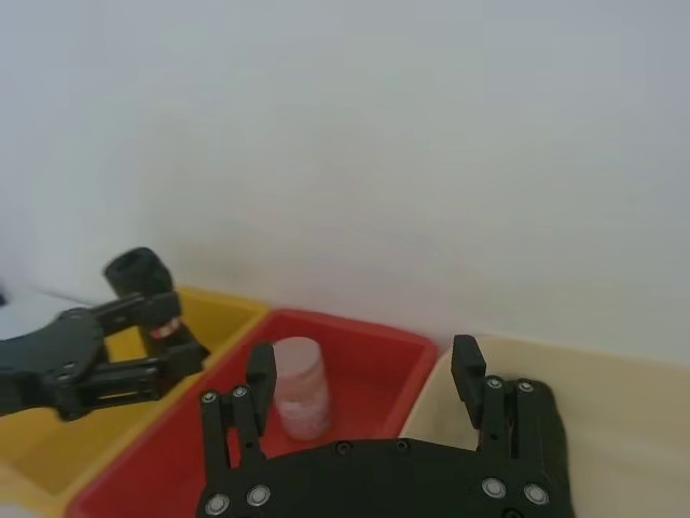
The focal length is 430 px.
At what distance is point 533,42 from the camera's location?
0.805 feet

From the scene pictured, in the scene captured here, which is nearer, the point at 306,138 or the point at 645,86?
the point at 645,86

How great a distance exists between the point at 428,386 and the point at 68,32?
0.483m

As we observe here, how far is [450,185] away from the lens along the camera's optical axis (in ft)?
1.022

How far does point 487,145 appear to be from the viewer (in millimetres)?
285

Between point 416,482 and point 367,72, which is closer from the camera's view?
point 416,482

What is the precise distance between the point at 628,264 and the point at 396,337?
7.37 inches

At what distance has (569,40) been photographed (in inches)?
9.32

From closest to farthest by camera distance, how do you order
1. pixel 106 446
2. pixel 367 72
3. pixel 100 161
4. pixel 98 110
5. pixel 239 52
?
pixel 367 72, pixel 239 52, pixel 106 446, pixel 98 110, pixel 100 161

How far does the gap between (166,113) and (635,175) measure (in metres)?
0.396

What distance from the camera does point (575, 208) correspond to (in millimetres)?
278

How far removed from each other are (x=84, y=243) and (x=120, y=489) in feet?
1.367

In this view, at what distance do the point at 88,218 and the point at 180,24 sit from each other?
0.329 metres

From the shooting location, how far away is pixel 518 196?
29.2cm

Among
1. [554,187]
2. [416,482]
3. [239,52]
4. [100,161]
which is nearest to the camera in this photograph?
[416,482]

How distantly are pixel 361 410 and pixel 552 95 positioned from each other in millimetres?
300

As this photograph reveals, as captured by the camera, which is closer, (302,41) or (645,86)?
(645,86)

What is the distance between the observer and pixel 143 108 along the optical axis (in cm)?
42.4

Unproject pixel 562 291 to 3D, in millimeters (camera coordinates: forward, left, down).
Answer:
(310, -158, 24)

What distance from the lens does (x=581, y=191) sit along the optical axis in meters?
0.271

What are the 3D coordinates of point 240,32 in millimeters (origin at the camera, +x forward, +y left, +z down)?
(332, 83, -179)

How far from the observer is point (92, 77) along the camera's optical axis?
17.24 inches

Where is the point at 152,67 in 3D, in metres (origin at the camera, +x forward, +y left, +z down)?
(0.393, 0.182, -0.180)
